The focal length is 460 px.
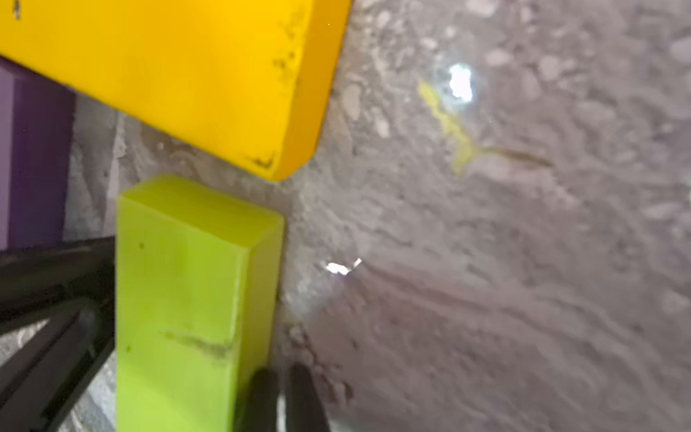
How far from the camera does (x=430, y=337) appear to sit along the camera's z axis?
0.089 m

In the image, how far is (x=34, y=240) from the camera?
10.8 centimetres

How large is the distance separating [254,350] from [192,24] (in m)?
0.058

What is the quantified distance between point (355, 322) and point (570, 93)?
0.052m

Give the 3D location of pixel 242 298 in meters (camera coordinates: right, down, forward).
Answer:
(-0.018, 0.013, 0.081)

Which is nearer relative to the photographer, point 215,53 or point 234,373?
point 215,53

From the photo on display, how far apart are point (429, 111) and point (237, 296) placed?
0.043 meters

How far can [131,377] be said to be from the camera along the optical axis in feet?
0.332

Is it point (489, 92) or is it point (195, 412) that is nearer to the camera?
point (489, 92)

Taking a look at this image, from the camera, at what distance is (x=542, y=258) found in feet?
0.253

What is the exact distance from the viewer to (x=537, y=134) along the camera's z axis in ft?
0.231

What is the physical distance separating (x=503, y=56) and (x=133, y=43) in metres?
0.058

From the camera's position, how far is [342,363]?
9.7cm

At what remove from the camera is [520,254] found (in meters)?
0.078

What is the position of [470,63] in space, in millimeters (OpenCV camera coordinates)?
(18, -21, 69)

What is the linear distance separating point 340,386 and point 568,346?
0.137 ft

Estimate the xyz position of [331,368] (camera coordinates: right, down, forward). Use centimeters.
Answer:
(-0.4, 2.8, 9.9)

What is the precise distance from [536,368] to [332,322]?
0.034 metres

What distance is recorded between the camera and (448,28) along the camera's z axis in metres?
0.069

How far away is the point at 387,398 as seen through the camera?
96 millimetres
